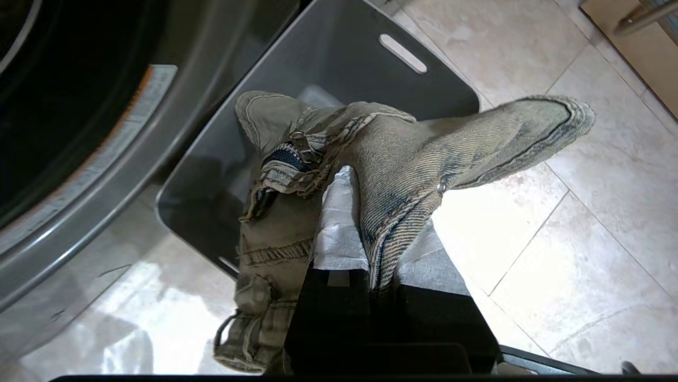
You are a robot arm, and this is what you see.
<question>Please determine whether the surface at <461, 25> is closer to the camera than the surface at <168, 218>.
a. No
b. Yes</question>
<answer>a</answer>
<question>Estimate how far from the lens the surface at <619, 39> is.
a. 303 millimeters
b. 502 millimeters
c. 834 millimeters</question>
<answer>c</answer>
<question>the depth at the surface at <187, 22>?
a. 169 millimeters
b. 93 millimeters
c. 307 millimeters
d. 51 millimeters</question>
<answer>c</answer>
